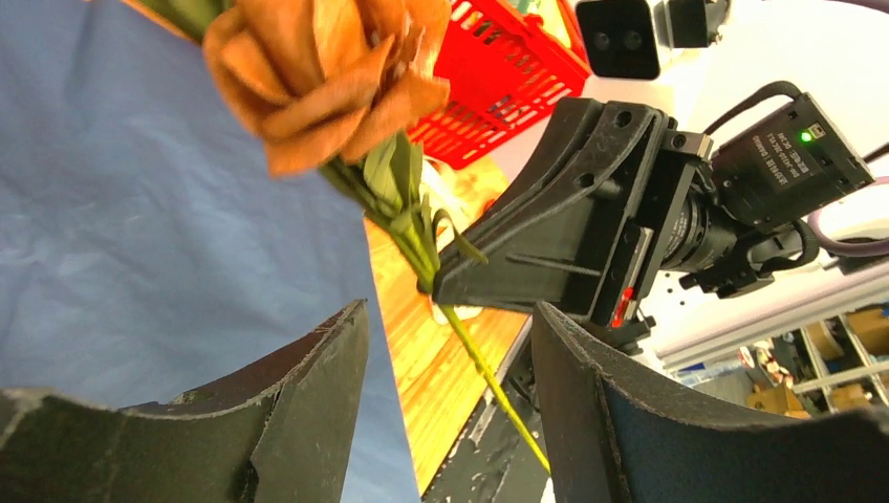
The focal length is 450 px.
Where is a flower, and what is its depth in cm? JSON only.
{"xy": [322, 63], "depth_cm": 8.5}
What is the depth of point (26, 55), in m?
0.333
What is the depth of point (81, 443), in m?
0.038
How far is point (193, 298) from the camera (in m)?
0.333
